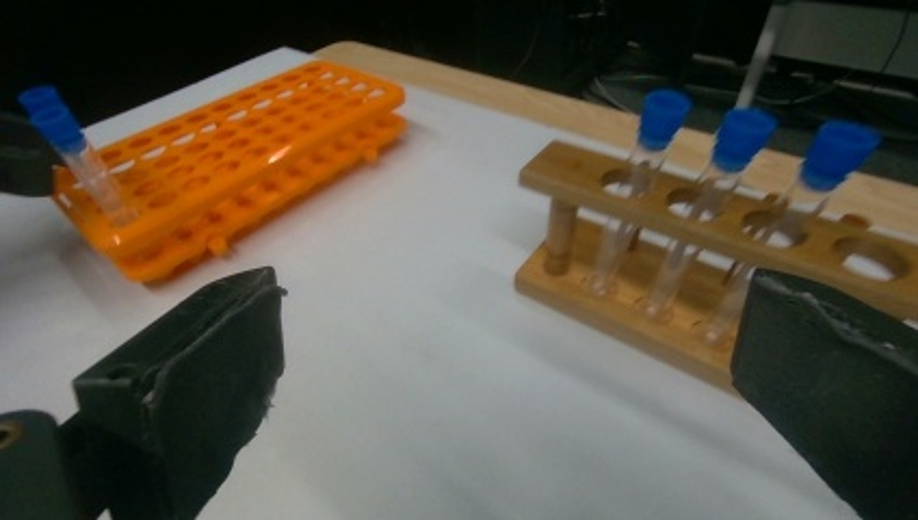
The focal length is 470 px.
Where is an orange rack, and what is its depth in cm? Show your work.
Position in the image: (215, 167)
Edges: (83, 234), (401, 102)
Size in pixels = √((401 − 83)² + (234 − 102)²) = 344 px
Physical size ≈ 23.3 cm
Depth = focal length × physical size ÷ size in pixels = 470 × 23.3 ÷ 344 = 31.8 cm
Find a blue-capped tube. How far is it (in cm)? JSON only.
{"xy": [667, 102], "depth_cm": 17.9}
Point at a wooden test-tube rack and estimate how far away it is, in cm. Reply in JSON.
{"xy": [568, 172], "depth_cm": 21.7}
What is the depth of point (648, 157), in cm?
19.1
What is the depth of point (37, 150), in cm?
27.5
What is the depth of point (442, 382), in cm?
24.0
